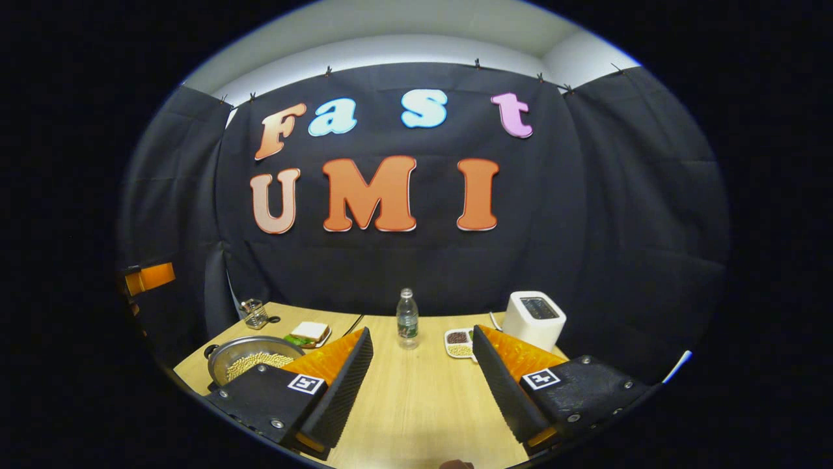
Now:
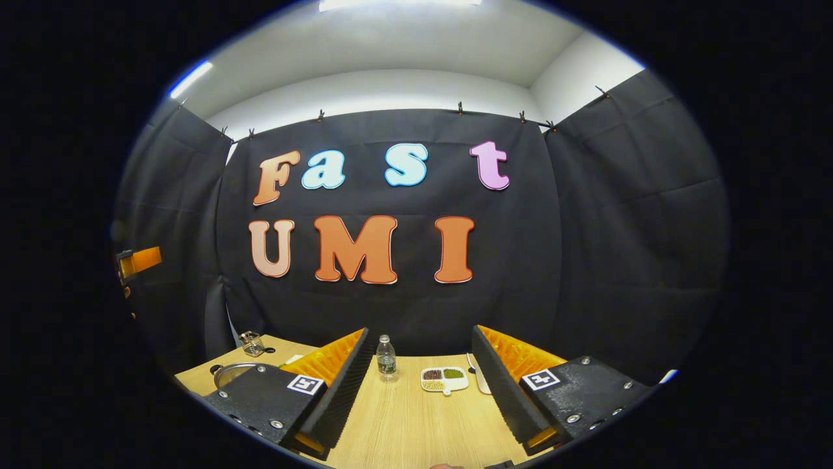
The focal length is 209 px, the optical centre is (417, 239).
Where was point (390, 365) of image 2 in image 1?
[412, 327]
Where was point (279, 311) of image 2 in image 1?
[284, 271]
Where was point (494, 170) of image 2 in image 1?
[516, 119]
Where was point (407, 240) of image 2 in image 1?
[427, 182]
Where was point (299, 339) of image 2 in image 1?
[306, 303]
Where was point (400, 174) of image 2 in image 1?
[418, 116]
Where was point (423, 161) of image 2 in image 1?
[442, 105]
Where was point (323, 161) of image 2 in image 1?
[331, 109]
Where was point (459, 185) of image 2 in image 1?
[481, 129]
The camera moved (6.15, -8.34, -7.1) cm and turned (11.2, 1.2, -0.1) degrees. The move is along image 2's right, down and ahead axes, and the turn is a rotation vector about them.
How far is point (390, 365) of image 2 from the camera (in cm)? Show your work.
Same point in image 1: (412, 327)
Lens distortion: too large to triangulate
Estimated depth ≈ 53.2 cm
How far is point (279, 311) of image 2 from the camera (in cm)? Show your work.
Same point in image 1: (284, 271)
Lens distortion: too large to triangulate
Estimated depth ≈ 78.2 cm
